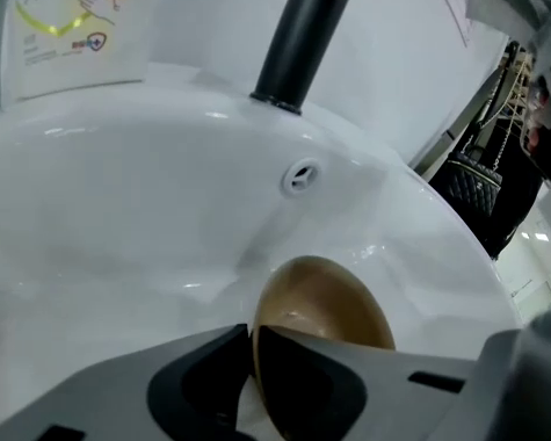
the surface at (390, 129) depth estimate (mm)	321
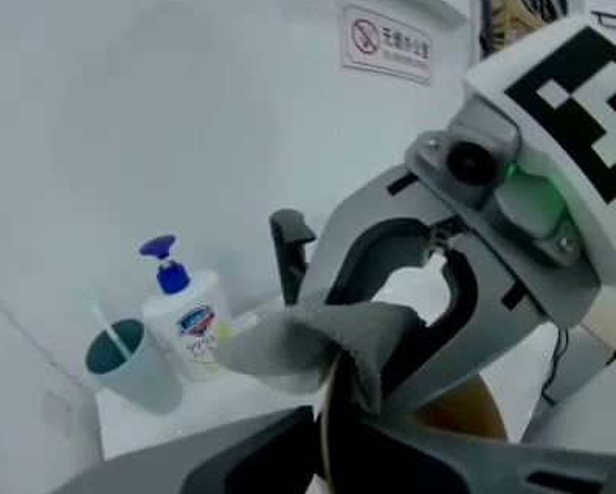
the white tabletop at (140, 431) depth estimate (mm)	211
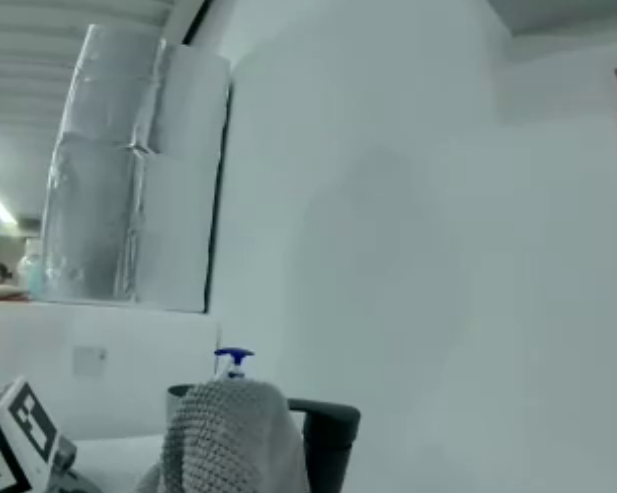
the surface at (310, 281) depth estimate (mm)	424
